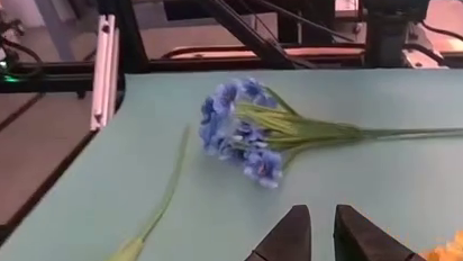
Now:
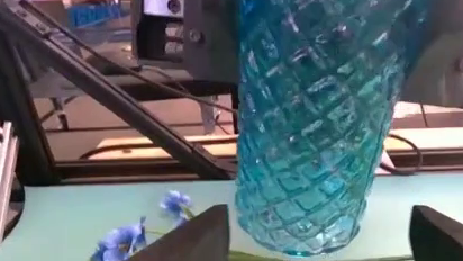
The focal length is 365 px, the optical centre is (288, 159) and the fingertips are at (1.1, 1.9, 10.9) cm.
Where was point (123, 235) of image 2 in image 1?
[226, 88]
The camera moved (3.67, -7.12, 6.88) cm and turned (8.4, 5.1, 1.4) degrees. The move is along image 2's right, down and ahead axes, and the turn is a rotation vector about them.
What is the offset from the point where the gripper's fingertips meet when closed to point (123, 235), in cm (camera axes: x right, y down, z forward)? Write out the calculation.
In image 1: (226, 88)
Lens distortion: small
With the camera's turn undone = (226, 88) rotated by (-8.4, -5.1, -1.4) degrees = (192, 143)
Shift in y = 143 - 235 = -92 px
Pixels from centre = 143 - 159 = -16 px
Depth = (focal length * move down - pixels from centre * move ahead) / shift = (365 * (-7.12) - (-16) * 6.88) / (-92) = (-2598.8 - (-110.08)) / (-92) = -2488.72 / (-92) = 27.1 cm
Right of the camera: about -12.4 cm
Down from the camera: about 5.7 cm
From the fingertips = (right, down, depth) - fingertips = (-12.4, 5.7, 27.1) - (1.1, 1.9, 10.9) = (-13.5, 3.8, 16.2) cm
If I closed now, would that point be between the fingertips? no
